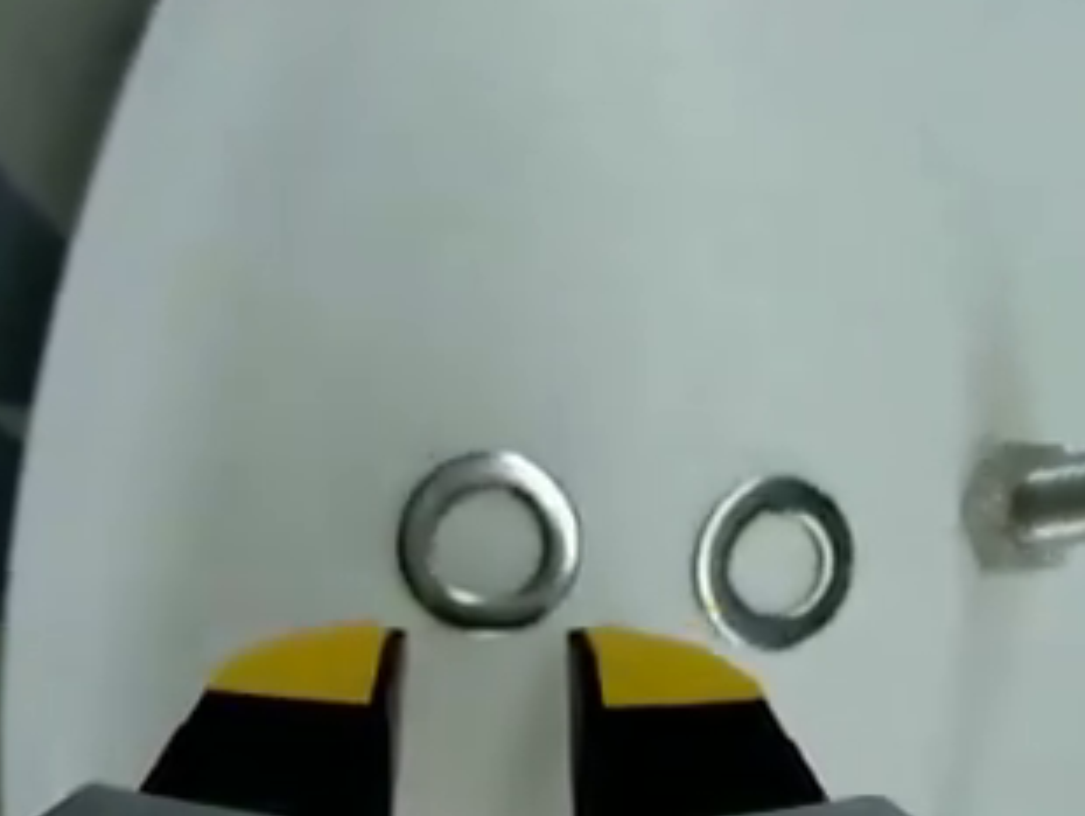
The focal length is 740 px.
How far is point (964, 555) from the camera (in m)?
0.133
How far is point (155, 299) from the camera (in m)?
0.156
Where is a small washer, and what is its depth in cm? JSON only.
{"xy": [470, 474], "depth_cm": 14.3}
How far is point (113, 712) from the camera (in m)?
0.129
